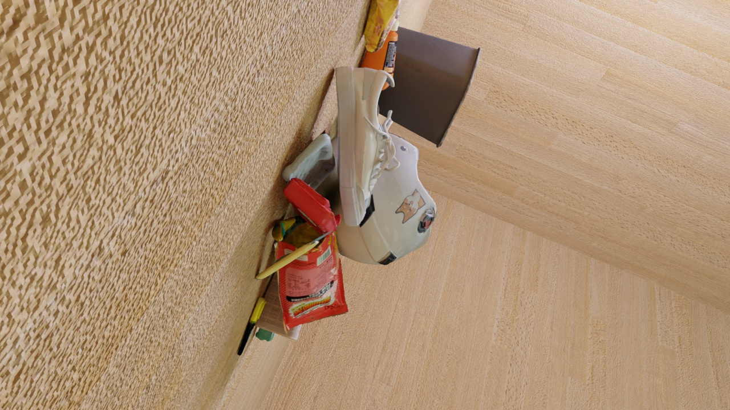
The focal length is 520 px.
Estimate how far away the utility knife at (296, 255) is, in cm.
76.4
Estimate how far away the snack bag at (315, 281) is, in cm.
91.5
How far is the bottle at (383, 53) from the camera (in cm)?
96.4
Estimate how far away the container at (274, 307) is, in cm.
101.8
